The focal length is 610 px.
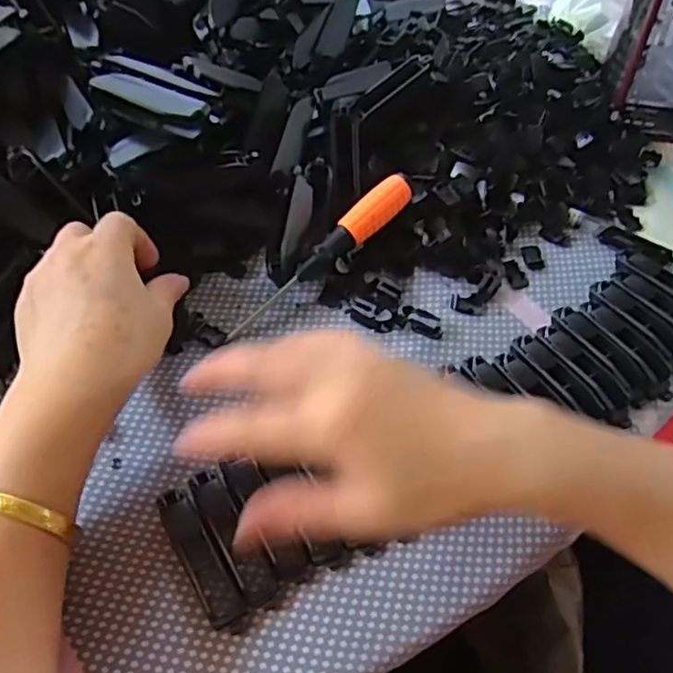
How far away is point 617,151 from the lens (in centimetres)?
47.0

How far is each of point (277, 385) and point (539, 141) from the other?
0.959ft

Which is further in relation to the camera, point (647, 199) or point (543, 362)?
point (647, 199)

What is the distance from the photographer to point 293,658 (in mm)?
271

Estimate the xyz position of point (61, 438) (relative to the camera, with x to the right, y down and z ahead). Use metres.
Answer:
(-0.116, 0.044, 0.261)

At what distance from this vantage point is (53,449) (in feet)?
0.850

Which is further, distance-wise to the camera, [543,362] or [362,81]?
[362,81]

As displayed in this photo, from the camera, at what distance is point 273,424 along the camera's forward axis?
0.817 ft

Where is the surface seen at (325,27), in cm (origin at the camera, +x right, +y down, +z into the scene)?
(-0.6, -21.8, 46.6)

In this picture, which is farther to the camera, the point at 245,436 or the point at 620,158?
the point at 620,158

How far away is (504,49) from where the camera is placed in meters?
0.470

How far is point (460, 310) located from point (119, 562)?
0.245m

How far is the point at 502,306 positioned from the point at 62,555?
28.8 cm

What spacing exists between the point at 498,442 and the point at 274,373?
97 millimetres

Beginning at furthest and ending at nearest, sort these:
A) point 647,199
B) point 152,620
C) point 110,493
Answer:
1. point 647,199
2. point 110,493
3. point 152,620

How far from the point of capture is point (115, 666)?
0.880 feet

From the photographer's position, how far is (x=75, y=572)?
0.290 m

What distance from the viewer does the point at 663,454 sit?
0.254 m

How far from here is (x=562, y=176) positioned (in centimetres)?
43.5

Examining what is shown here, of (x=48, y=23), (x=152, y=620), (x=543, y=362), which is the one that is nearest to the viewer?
(x=152, y=620)

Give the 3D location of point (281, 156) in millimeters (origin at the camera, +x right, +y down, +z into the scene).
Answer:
(-34, -114, 413)

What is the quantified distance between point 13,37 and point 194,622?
359 mm

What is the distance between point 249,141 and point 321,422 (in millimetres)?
238
